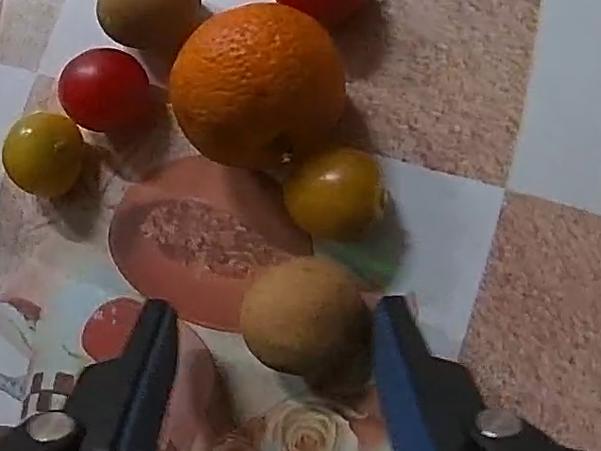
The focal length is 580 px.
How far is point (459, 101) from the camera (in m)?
0.131
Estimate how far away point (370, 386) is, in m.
0.124
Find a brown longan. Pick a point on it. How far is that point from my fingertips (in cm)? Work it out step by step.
Where the fingertips would meet: pixel (276, 330), depth ≈ 12.9 cm
Brown longan: pixel (305, 315), depth ≈ 11.1 cm
Ahead = object depth − fingertip depth = 11.1 − 12.9 = -1.8 cm
Right of the fingertips ≈ 0.5 cm
Down from the fingertips ≈ -0.8 cm
Straight-line distance = √(ahead² + right² + down²) = √((-1.8)² + 0.5² + (-0.8)²) = 2.0 cm
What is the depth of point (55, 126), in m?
0.137
